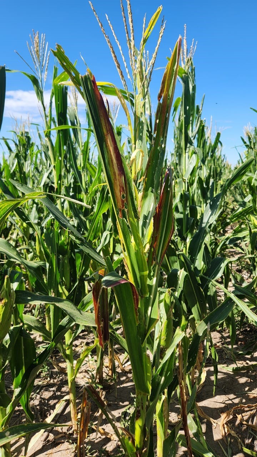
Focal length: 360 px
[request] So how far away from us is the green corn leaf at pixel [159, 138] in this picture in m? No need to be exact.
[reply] 1.4
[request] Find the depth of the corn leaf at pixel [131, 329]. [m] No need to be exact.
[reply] 1.4
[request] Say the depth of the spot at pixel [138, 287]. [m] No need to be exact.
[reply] 1.4
